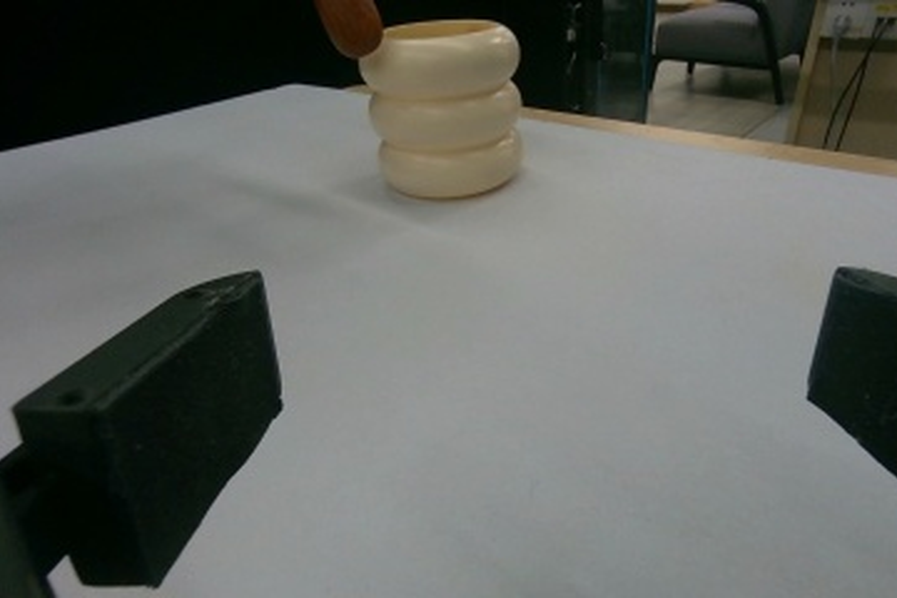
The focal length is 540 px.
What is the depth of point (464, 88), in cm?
32.6
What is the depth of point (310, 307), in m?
0.265
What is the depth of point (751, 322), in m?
0.234
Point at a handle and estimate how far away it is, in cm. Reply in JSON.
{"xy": [347, 26], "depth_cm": 29.7}
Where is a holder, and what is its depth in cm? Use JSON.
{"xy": [447, 110], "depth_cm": 33.2}
